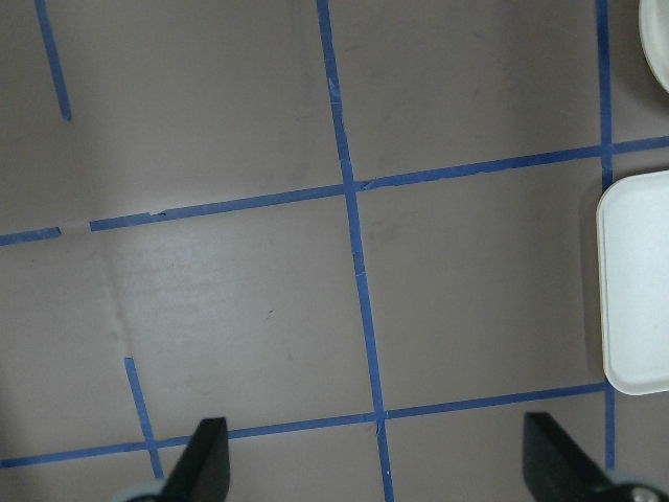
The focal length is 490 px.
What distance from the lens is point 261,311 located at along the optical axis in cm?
48.4

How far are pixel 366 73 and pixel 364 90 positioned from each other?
0.047 feet

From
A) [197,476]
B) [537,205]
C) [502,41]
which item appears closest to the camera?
[197,476]

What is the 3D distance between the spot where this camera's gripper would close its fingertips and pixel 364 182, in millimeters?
318

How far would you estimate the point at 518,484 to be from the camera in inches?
20.81

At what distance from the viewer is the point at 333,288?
47.8 cm

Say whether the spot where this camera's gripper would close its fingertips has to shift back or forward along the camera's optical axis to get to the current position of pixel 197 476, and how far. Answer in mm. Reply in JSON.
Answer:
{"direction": "back", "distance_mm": 45}

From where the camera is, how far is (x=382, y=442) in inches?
20.40

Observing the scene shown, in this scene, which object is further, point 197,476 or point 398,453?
point 398,453

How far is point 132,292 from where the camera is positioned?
481mm

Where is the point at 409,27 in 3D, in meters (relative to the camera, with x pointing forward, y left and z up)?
(0.422, -0.063, 0.194)

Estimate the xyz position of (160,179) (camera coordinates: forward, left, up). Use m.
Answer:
(0.455, 0.165, 0.067)

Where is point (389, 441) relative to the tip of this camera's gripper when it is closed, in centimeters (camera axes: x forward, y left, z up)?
(35.8, -4.4, -14.6)

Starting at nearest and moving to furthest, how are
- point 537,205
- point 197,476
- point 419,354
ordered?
point 197,476
point 537,205
point 419,354

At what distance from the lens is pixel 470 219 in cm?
46.1

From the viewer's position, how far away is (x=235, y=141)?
1.464 feet

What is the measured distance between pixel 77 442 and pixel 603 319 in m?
0.562

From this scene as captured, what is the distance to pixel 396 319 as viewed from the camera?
485 millimetres

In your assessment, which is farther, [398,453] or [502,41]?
[398,453]

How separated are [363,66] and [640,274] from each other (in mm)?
331

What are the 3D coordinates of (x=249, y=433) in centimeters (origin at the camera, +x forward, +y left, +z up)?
(51.7, 9.3, -19.4)

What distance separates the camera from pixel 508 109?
43.7cm

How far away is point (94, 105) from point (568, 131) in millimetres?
430

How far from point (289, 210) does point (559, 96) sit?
0.871 ft

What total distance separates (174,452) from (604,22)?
0.591m

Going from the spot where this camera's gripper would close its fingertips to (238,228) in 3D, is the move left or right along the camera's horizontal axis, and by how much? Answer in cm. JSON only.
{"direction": "left", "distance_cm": 10.5}

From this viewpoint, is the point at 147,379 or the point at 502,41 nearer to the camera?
the point at 502,41
